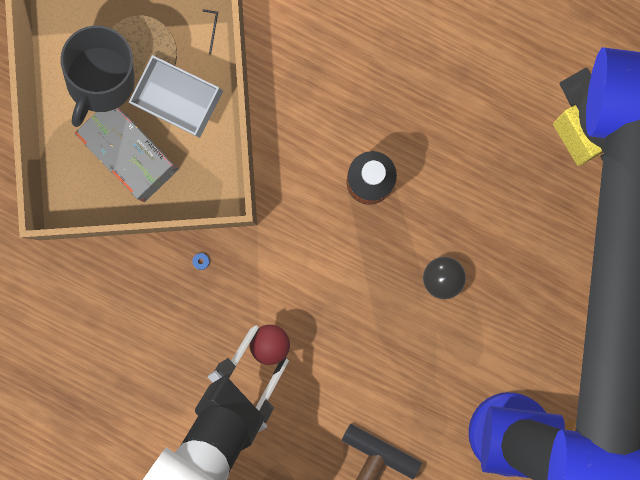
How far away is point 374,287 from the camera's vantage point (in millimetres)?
1816

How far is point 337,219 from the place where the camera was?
181.9 centimetres

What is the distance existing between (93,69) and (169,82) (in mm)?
101

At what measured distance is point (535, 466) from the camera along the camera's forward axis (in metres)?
1.392

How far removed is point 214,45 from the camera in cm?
182.4

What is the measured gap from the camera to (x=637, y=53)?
122.4 cm

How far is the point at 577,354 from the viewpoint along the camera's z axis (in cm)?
181.2

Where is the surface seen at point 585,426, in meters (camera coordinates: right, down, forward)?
(0.238, 0.167, 1.188)

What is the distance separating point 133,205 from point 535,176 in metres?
0.554

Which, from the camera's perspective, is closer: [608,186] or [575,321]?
[608,186]

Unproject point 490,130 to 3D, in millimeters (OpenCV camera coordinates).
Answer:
(235, -151, 1822)

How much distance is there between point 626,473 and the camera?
1.159 m

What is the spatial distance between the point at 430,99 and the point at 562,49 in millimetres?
195

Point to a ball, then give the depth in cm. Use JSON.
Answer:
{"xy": [444, 278], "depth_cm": 175.8}

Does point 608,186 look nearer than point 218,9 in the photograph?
Yes

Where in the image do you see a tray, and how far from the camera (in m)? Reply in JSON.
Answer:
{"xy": [176, 96], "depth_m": 1.749}

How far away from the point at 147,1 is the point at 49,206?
313mm

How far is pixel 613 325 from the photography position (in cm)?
118.7

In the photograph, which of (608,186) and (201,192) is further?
(201,192)
